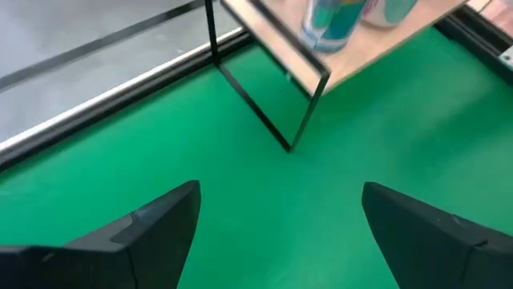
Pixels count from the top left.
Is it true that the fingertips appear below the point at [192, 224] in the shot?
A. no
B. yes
A
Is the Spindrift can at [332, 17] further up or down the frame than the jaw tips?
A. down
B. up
B
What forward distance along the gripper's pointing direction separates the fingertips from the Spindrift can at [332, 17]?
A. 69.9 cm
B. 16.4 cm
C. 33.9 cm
B
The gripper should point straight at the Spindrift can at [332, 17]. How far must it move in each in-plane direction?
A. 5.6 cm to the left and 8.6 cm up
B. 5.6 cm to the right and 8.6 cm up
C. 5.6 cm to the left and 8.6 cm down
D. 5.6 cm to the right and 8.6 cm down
B
